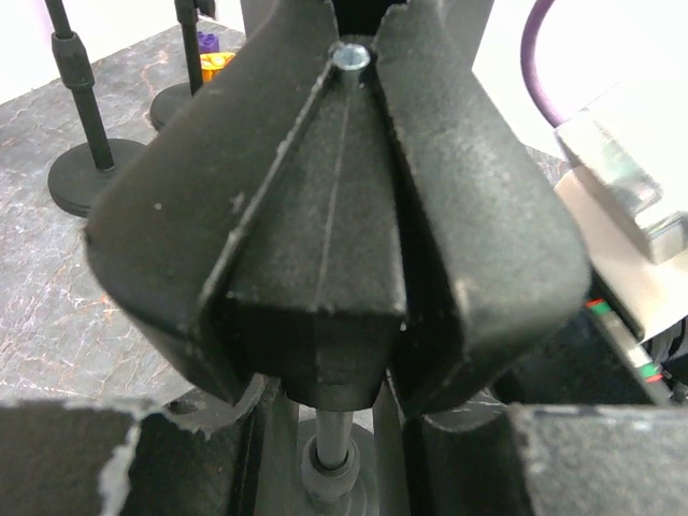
In this image, which is closer: the surface at column 115, row 152 or the surface at column 251, row 496? Use a full sentence.
Between the surface at column 251, row 496 and the surface at column 115, row 152, the nearer to the camera turns out to be the surface at column 251, row 496.
In this image, which is closer: the surface at column 672, row 350 or the surface at column 630, row 313? Use a full sentence.
Between the surface at column 630, row 313 and the surface at column 672, row 350, the nearer to the camera turns out to be the surface at column 630, row 313.
In this image, which is closer: the surface at column 52, row 156 or the surface at column 636, row 275? Use a full sentence.
Between the surface at column 636, row 275 and the surface at column 52, row 156, the nearer to the camera turns out to be the surface at column 636, row 275.
